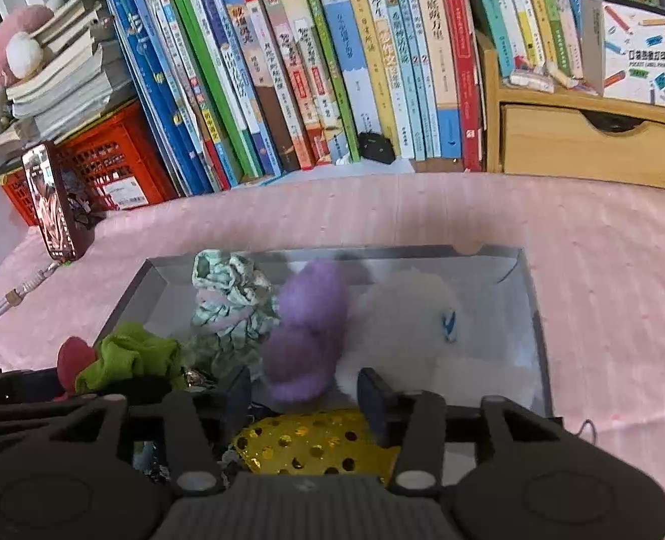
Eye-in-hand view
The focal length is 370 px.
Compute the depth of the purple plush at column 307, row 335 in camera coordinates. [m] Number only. 0.181
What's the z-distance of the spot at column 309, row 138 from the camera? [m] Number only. 0.406
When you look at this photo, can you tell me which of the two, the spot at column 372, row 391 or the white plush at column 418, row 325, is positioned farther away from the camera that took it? white plush at column 418, row 325
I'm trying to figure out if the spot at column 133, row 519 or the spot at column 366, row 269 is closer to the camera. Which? spot at column 133, row 519
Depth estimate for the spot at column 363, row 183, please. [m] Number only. 0.370
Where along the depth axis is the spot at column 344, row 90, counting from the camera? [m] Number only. 0.363
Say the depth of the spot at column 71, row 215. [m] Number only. 0.390
